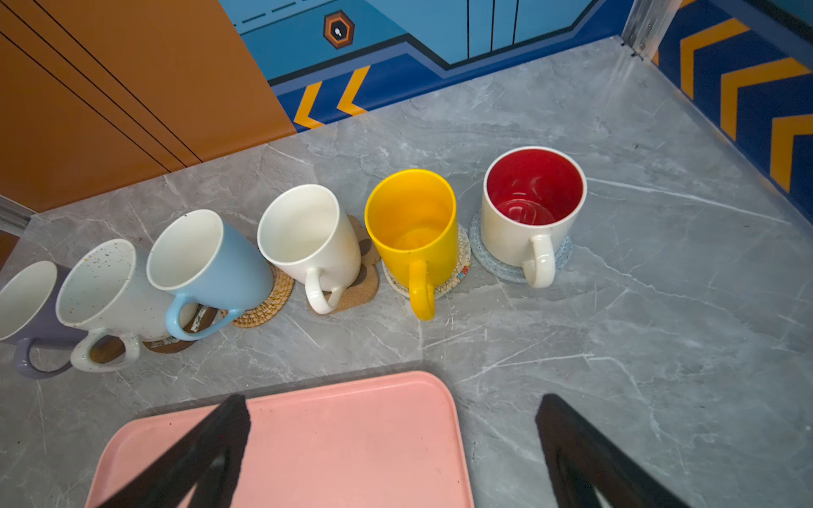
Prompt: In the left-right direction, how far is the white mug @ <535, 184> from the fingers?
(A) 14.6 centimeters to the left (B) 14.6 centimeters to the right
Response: (B) 14.6 centimeters to the right

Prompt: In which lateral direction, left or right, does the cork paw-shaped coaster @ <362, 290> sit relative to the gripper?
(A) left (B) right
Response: (A) left

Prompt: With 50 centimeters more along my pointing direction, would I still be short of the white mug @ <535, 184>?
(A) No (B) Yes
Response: (A) No

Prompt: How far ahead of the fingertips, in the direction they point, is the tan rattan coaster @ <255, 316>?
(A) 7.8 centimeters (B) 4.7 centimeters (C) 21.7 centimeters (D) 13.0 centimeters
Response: (C) 21.7 centimeters

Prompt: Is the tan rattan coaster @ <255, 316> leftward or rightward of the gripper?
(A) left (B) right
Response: (A) left

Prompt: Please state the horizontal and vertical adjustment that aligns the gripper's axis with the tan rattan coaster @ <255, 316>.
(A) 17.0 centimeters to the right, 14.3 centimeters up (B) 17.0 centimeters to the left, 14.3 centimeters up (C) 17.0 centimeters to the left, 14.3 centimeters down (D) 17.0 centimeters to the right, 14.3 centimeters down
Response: (C) 17.0 centimeters to the left, 14.3 centimeters down

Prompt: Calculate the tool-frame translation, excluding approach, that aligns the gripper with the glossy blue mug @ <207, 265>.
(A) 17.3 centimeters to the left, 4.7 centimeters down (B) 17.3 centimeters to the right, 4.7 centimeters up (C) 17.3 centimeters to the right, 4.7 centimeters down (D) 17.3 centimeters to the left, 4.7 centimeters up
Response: (A) 17.3 centimeters to the left, 4.7 centimeters down

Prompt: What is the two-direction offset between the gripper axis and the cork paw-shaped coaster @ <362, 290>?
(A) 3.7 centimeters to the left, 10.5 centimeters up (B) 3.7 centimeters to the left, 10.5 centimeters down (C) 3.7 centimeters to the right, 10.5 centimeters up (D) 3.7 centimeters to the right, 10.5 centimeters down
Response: (B) 3.7 centimeters to the left, 10.5 centimeters down

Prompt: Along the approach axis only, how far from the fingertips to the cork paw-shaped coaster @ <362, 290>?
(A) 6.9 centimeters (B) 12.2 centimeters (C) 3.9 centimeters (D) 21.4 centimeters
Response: (D) 21.4 centimeters

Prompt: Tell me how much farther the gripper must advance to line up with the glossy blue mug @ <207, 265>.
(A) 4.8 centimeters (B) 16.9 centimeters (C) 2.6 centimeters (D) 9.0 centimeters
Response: (B) 16.9 centimeters

